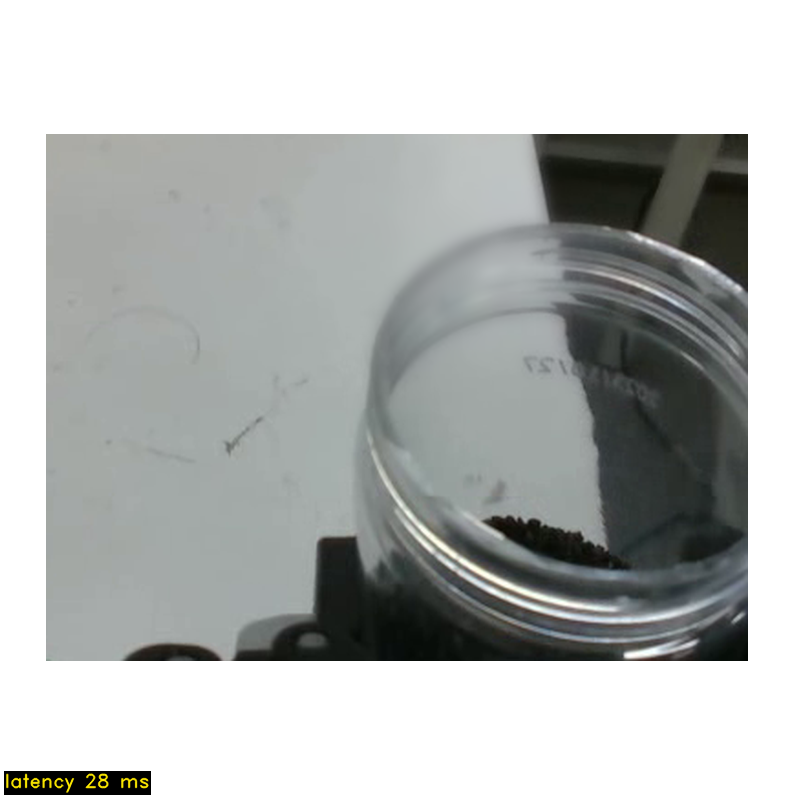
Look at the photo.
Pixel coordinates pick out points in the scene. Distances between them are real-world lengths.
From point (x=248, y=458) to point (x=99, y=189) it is 0.166 m.
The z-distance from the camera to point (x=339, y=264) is 0.498 m.
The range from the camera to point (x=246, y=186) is 0.523 m.
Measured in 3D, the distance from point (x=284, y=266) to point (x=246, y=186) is 0.055 m.
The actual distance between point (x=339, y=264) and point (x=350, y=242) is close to 0.015 m.
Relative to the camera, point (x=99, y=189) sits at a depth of 0.509 m.
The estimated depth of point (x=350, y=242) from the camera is 0.507 m.
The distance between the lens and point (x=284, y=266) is 0.493 m.
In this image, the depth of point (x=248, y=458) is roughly 0.423 m.
